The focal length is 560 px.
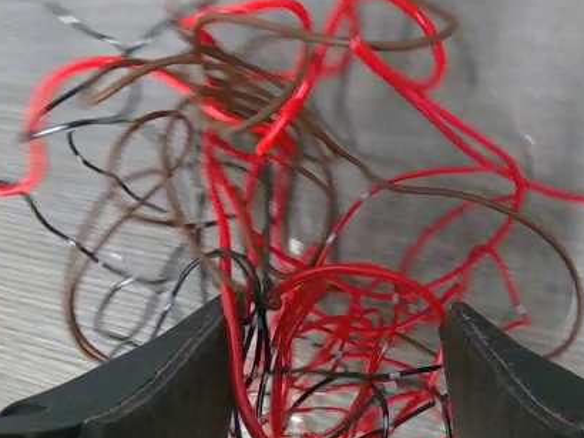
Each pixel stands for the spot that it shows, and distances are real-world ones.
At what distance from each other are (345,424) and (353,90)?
10.7 cm

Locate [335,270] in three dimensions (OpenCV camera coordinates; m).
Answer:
(0.013, 0.015, 0.164)

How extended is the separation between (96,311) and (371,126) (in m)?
0.140

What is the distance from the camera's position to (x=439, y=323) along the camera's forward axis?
0.164 metres

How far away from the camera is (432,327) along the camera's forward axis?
168 mm

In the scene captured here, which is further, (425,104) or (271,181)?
(271,181)

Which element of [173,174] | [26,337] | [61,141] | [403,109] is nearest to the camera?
[403,109]

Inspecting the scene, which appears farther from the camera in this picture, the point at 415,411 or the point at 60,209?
the point at 60,209

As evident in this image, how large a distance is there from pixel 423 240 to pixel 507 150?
36mm

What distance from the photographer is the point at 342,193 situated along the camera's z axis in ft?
0.583

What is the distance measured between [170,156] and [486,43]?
11.5cm

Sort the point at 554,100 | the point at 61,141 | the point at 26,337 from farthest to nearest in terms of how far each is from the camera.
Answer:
the point at 26,337 > the point at 61,141 > the point at 554,100

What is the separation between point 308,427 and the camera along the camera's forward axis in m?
0.194

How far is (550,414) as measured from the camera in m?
0.071

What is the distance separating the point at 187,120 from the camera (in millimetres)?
203

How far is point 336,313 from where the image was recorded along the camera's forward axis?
18.0 centimetres

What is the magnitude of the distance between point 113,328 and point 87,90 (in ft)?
0.308

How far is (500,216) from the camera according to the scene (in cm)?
15.5

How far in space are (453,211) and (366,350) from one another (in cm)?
5.3

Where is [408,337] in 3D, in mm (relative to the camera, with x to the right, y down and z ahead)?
(37, 38, 173)

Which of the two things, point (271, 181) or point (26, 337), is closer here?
point (271, 181)

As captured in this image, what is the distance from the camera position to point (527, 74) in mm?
147

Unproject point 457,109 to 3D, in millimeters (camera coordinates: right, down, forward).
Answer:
(48, -31, 158)
